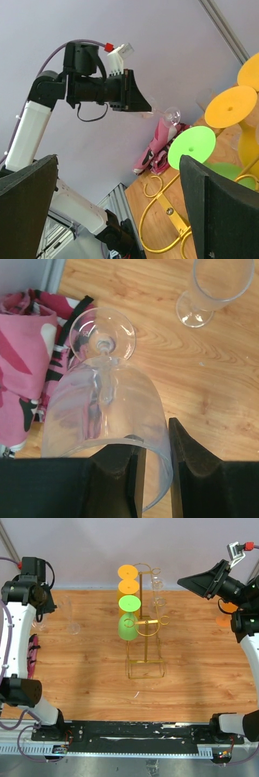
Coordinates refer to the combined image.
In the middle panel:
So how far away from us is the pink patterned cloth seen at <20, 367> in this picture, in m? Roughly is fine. 0.37m.
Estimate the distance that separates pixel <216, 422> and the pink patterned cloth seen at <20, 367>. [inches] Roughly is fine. 14in.
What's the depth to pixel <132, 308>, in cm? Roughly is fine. 42cm.
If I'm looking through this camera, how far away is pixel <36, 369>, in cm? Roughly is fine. 38cm.
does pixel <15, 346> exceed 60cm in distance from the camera No.
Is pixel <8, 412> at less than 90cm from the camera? Yes.
